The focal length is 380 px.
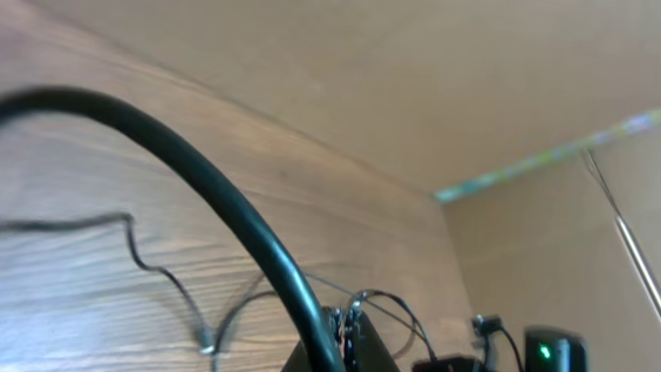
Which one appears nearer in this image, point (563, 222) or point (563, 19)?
point (563, 19)

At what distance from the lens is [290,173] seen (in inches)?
27.02

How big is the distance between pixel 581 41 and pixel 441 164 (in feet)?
1.42

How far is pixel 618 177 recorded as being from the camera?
3.153 ft

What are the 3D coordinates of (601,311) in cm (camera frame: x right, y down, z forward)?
(67.9, 31.4, 91.3)

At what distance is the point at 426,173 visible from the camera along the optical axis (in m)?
1.05

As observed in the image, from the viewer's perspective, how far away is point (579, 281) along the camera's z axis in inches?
37.73

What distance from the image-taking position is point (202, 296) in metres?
0.46

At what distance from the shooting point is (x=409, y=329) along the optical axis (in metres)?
0.79

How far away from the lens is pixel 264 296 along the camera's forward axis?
53.1 cm

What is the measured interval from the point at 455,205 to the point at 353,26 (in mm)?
824

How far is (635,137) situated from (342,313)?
0.91m

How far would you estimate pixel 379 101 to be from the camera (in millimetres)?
721

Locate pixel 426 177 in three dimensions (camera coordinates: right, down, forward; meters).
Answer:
(0.271, -0.023, 1.070)

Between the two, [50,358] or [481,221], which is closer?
[50,358]

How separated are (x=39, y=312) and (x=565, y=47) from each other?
832 millimetres

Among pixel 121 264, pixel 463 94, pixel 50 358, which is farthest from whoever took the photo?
pixel 463 94

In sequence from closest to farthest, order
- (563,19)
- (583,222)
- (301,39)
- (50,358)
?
(50,358), (301,39), (563,19), (583,222)

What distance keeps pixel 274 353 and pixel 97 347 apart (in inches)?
8.62

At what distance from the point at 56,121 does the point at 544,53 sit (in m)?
0.74

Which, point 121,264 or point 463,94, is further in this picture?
point 463,94

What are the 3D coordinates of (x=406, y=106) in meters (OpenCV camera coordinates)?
(0.149, -0.157, 0.747)

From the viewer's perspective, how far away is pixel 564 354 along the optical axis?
0.43 metres
